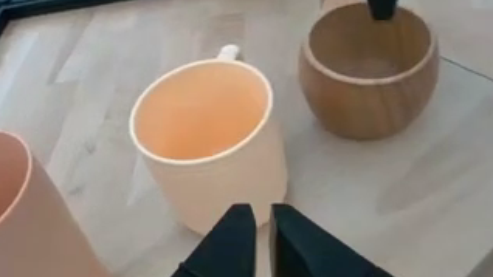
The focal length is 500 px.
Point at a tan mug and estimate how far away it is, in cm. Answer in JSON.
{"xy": [371, 68], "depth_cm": 37.8}
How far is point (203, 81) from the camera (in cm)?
32.5
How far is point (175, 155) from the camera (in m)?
0.335
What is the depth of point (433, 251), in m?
0.296
